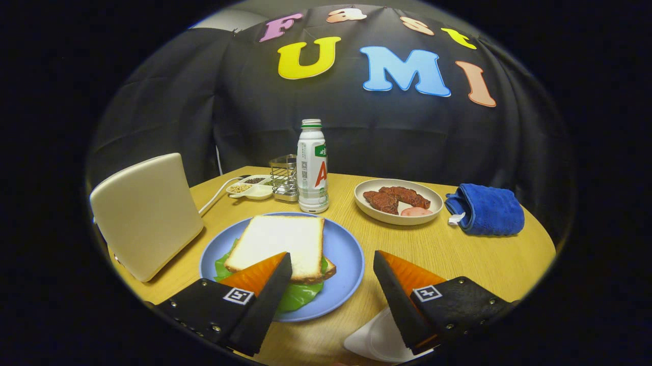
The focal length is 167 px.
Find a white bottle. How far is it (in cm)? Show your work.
Location: (313, 167)
Edge pixels: (296, 166), (326, 165)
Apparent span = √((326 − 296)² + (166 − 165)²) = 30 px
True span ≈ 5.6 cm
Distance from the camera = focal length × true span ÷ apparent span = 167 × 5.6 ÷ 30 = 31.2 cm
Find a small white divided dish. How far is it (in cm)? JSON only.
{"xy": [252, 187], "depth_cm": 41.9}
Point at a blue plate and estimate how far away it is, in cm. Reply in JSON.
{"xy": [346, 254], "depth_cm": 20.7}
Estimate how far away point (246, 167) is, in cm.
72.0
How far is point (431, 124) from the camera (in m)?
0.500
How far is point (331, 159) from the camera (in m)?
0.660
